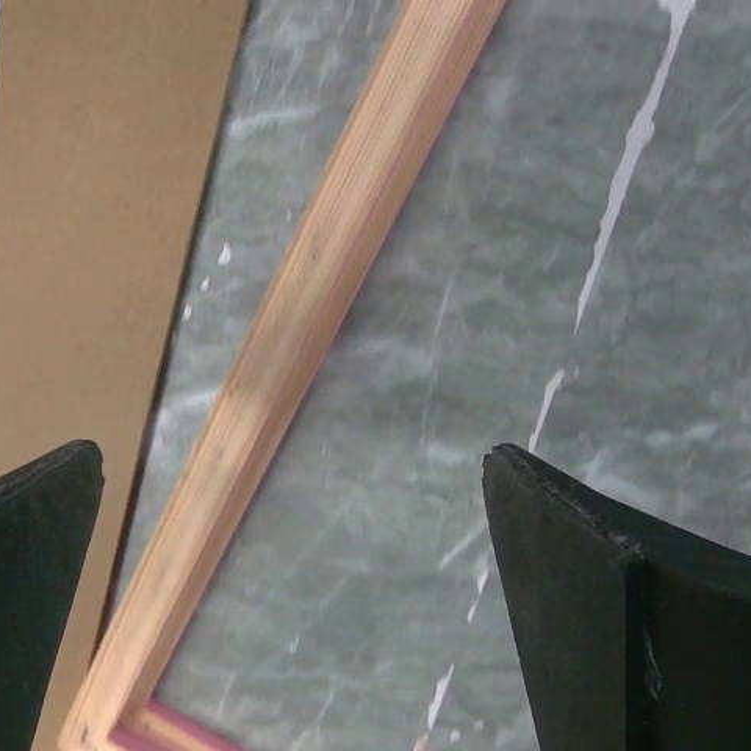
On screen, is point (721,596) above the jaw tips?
no
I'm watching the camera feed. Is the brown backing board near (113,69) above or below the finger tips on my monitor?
above
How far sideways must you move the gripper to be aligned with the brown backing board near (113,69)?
5.2 centimeters to the left
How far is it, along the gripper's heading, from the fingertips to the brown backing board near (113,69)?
10.7 centimeters
